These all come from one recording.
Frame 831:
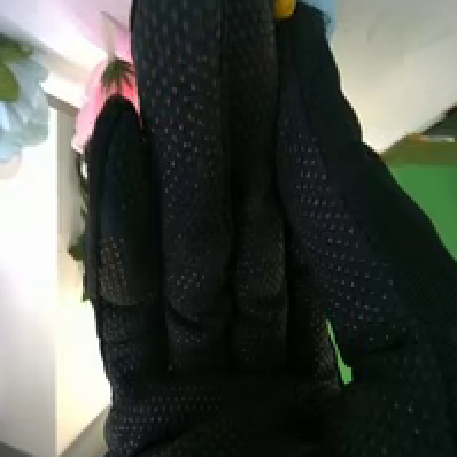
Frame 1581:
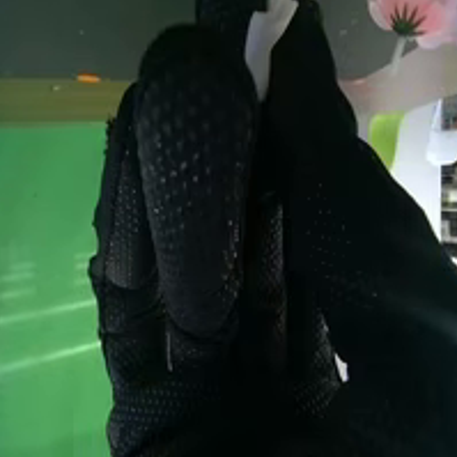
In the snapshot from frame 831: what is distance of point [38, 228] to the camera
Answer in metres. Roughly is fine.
2.6 m
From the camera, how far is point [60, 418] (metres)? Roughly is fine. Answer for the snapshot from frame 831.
2.7 m
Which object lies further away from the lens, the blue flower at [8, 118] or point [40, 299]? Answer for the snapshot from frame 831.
point [40, 299]
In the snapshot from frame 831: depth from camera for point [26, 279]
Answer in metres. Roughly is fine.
2.6 m
